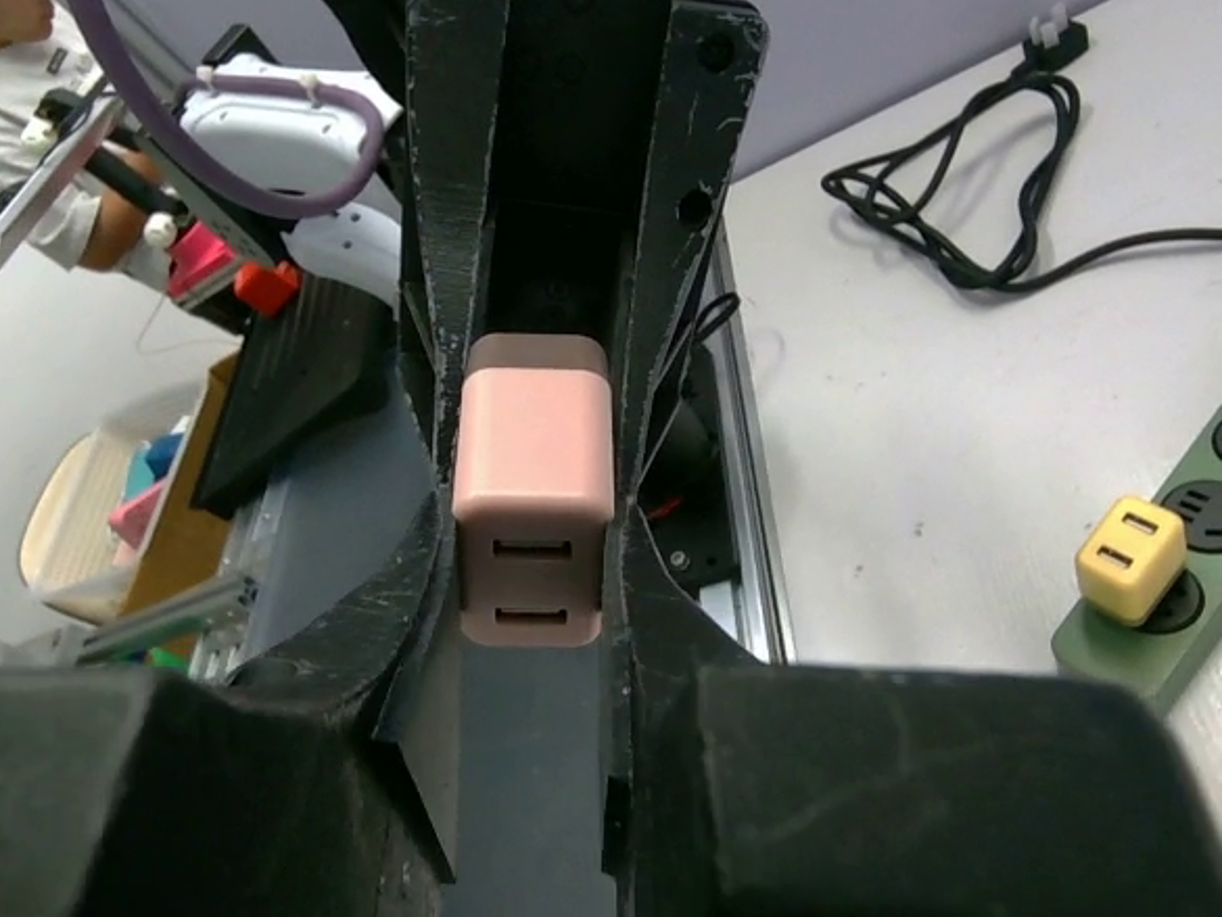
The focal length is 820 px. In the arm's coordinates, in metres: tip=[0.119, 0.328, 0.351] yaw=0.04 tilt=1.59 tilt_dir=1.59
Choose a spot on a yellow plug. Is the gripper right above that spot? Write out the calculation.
Yellow plug: pixel (1131, 560)
Spot straight below the gripper: (540, 513)
Error right in the image ~ 0.106 m
Error up in the image ~ 0.090 m (measured parallel to the ground, though from here the point appears below the landing spot)
Image right, in the arm's axes = (cos(yaw), sin(yaw)) = (cos(0.04), sin(0.04)) = (0.999, 0.040)
Image up, in the arm's axes = (-sin(yaw), cos(yaw)) = (-0.040, 0.999)
Move = error right * image right + error up * image up = 0.106 * (0.999, 0.040) + 0.090 * (-0.040, 0.999) = (0.102, 0.094) m
Goal = tip + move = (0.119, 0.328) + (0.102, 0.094) = (0.221, 0.422) m
Distance to move = sqrt(0.102**2 + 0.094**2) = 0.139 m
Lined up (within 0.02 m)? 0.139 >= 0.02, so no
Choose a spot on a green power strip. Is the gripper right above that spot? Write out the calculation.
Green power strip: pixel (1154, 656)
Spot straight below the gripper: (540, 513)
Error right in the image ~ 0.102 m
Error up in the image ~ 0.069 m (measured parallel to the ground, though from here the point appears below the landing spot)
Image right, in the arm's axes = (cos(yaw), sin(yaw)) = (cos(0.04), sin(0.04)) = (0.999, 0.040)
Image up, in the arm's axes = (-sin(yaw), cos(yaw)) = (-0.040, 0.999)
Move = error right * image right + error up * image up = 0.102 * (0.999, 0.040) + 0.069 * (-0.040, 0.999) = (0.099, 0.073) m
Goal = tip + move = (0.119, 0.328) + (0.099, 0.073) = (0.218, 0.401) m
Distance to move = sqrt(0.099**2 + 0.073**2) = 0.123 m
Lined up (within 0.02 m)? 0.123 >= 0.02, so no
